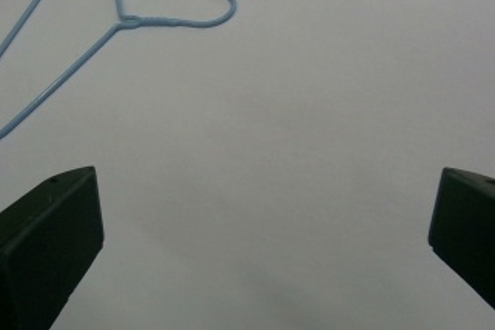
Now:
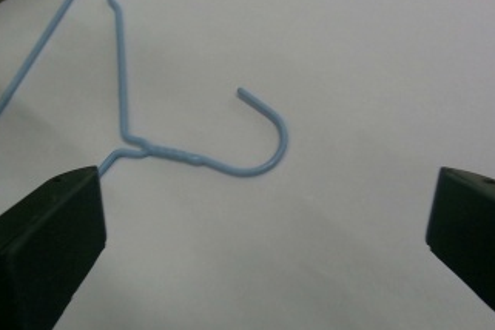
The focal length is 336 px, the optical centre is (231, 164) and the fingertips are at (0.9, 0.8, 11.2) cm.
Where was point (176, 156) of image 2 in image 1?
[160, 22]
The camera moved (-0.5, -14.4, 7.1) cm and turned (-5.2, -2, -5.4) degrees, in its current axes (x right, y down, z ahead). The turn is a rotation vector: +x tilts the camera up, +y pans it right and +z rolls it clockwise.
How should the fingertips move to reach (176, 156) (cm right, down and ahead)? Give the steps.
In image 1: (160, 22)
Lens distortion: small
With the camera's turn undone = (160, 22) rotated by (5.2, 2, 5.4) degrees = (185, -20)
Shift in y = -20 − 156 = -176 px
Pixels from centre = -20 − 164 = -184 px
Depth = (focal length × move down − pixels from centre × move ahead) / shift = (336 × (-14.4) − (-184) × 7.1) / (-176) = (-4838.4 − (-1306.4)) / (-176) = -3532 / (-176) = 20.1 cm
Right of the camera = (x − centre x) × depth / focal length = (176 − 231) × 20.1 / 336 = -3.3 cm
Down from the camera = (y − centre y) × depth / focal length = (156 − 164) × 20.1 / 336 = -0.5 cm
From the fingertips = (right, down, depth) − fingertips = (-3.3, -0.5, 20.1) − (0.9, 0.8, 11.2) = (-4.2, -1.3, 8.9) cm
If I closed now, would that point be between the fingertips? no
